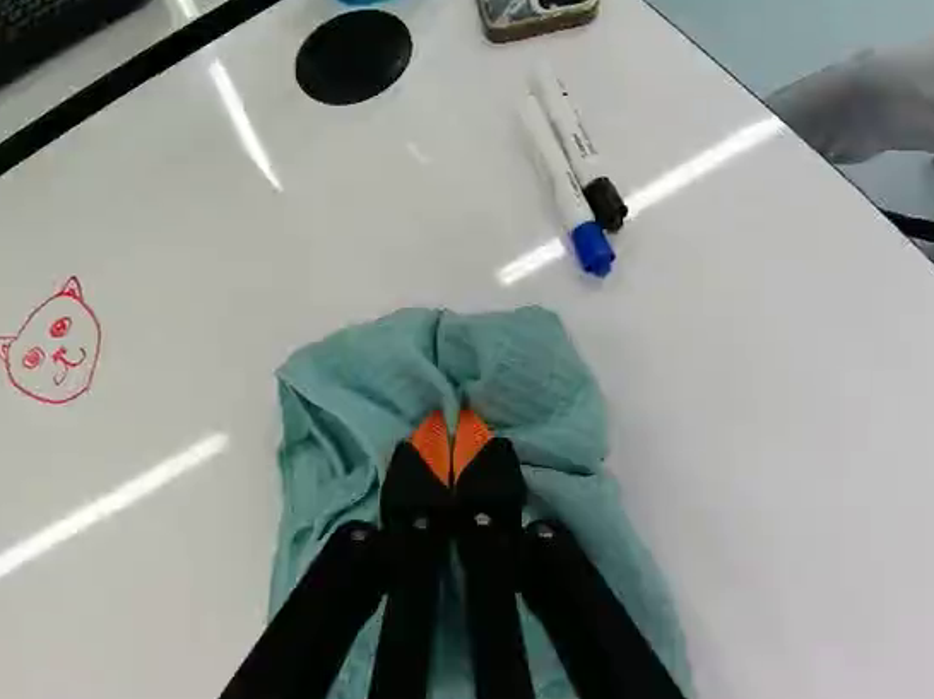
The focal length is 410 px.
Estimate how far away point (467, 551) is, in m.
0.119
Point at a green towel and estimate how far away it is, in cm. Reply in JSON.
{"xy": [358, 388], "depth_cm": 19.3}
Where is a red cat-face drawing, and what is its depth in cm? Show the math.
Location: (50, 358)
Edges: (16, 385), (96, 319)
Size in pixels = sqrt((96 - 16)^2 + (385 - 319)^2) = 104 px
Physical size: about 7.1 cm
Distance from the camera = focal length * physical size / size in pixels = 410 * 7.1 / 104 = 28.0 cm
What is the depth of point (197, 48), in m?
0.334
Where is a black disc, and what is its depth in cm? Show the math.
Location: (358, 52)
Edges: (297, 81), (407, 34)
Size in pixels = sqrt((407 - 297)^2 + (81 - 34)^2) = 120 px
Physical size: about 8.9 cm
Distance from the camera = focal length * physical size / size in pixels = 410 * 8.9 / 120 = 30.4 cm
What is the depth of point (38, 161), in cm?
32.3
